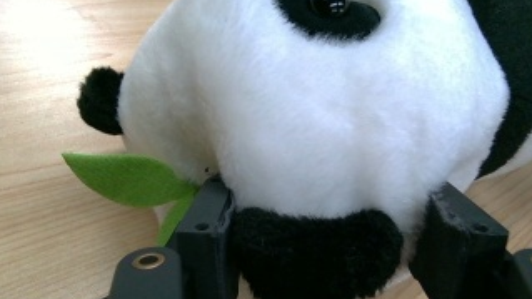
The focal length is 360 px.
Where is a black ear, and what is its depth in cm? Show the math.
Location: (95, 102)
Edge pixels: (98, 129), (100, 67)
Apparent span = √((100 − 98)² + (129 − 67)²) = 62 px
Physical span ≈ 2.1 cm
Distance = focal length × physical span / apparent span = 360 × 2.1 / 62 = 12.2 cm
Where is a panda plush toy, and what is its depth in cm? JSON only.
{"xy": [339, 99], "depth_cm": 8.0}
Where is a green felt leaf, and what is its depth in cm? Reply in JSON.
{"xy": [129, 177], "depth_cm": 11.2}
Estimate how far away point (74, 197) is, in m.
0.15
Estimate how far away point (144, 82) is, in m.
0.10
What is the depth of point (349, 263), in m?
0.08
